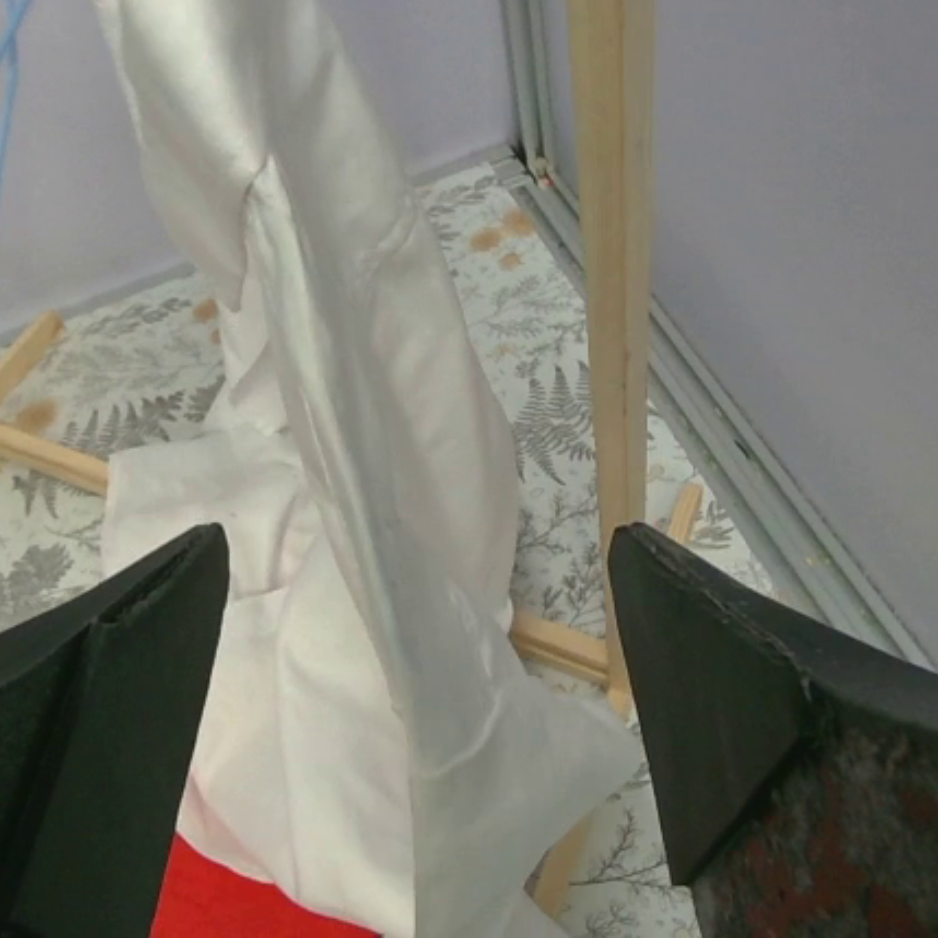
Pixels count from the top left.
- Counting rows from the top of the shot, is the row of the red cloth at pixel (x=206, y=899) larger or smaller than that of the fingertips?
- larger
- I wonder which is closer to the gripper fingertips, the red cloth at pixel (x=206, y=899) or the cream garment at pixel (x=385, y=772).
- the cream garment
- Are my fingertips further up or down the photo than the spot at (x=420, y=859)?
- up
